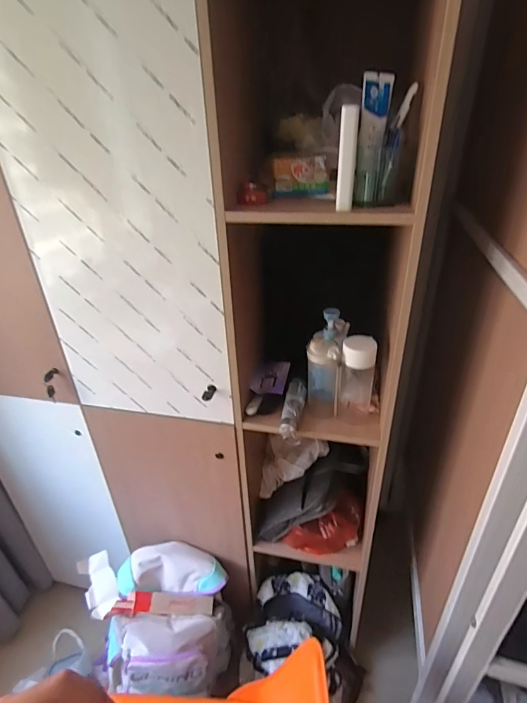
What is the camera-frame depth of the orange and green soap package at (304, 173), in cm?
78.3
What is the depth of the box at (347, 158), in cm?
62.9
